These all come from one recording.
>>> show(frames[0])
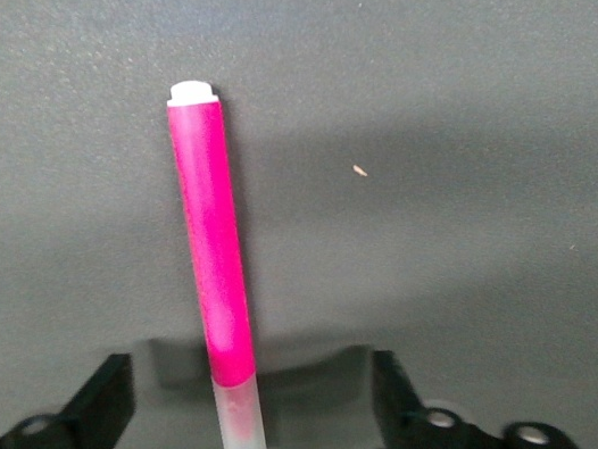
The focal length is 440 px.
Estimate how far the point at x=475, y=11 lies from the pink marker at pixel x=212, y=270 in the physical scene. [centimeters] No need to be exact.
About 11 cm

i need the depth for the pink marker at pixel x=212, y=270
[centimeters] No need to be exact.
About 14 cm

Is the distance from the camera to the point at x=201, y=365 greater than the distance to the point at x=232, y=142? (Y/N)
Y

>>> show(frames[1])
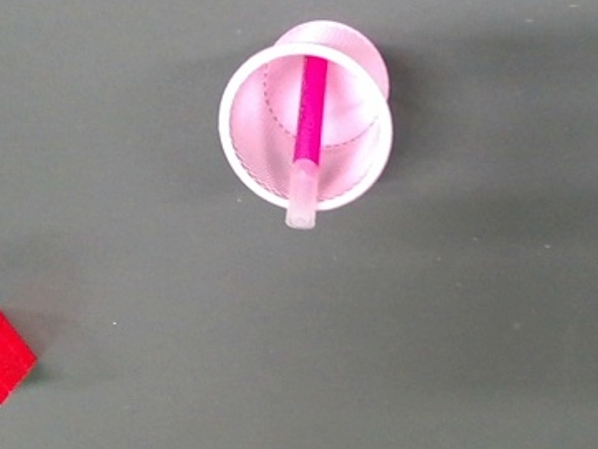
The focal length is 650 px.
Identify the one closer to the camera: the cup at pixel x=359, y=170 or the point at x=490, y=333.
The cup at pixel x=359, y=170

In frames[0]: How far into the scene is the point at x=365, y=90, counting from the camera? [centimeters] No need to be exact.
About 14 cm

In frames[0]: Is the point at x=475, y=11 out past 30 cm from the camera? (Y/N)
N

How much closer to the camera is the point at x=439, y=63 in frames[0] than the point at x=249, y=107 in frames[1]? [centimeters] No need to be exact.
25 cm

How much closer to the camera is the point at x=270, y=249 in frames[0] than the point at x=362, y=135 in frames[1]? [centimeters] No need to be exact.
27 cm

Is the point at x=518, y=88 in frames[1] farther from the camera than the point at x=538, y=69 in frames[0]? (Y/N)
Y

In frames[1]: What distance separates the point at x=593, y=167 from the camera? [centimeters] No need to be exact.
About 42 cm

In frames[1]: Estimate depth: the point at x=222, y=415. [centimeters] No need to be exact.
About 56 cm

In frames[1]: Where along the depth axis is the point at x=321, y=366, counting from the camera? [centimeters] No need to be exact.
About 53 cm

